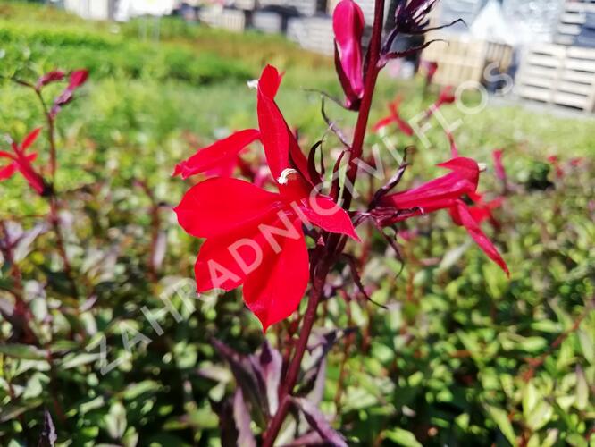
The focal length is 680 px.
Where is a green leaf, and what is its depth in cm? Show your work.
Position in the image: (582, 390)
Edges: (579, 366), (582, 409)
Size in pixels = √((582 - 579)² + (409 - 366)²) = 43 px
Real size ≈ 2.5 cm
Distance = focal length · real size / size in pixels = 680 · 2.5 / 43 = 39.5 cm
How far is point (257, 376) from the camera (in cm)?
34.3
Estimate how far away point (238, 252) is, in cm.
24.0
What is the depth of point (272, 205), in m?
0.248
